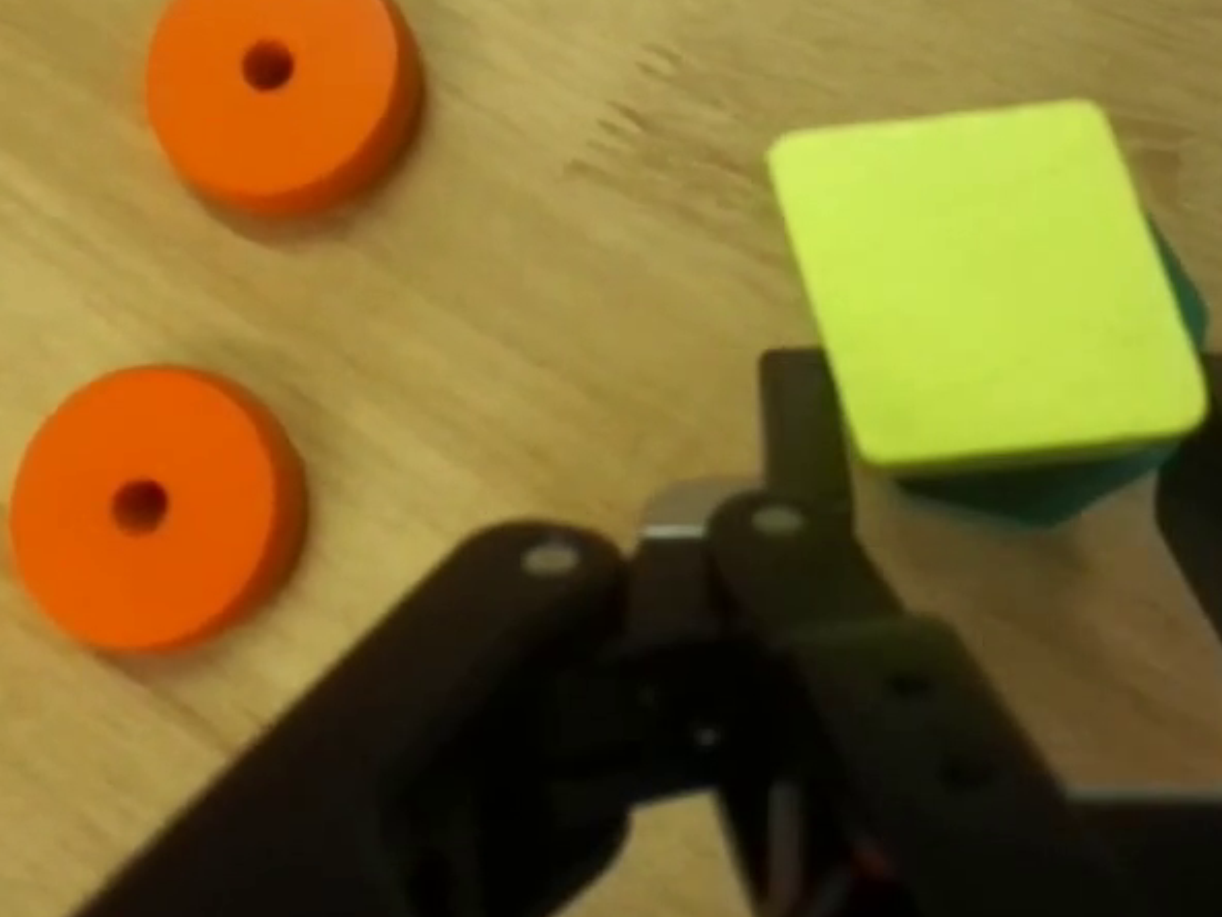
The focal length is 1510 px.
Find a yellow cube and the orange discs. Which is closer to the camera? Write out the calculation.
Yellow cube: at (993, 290), depth ≈ 15.1 cm
Orange discs: at (275, 79), depth ≈ 21.1 cm
Comparison: 15.1 < 21.1
Answer: yellow cube
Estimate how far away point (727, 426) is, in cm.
20.4
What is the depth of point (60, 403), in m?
0.199
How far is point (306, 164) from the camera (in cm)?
20.2
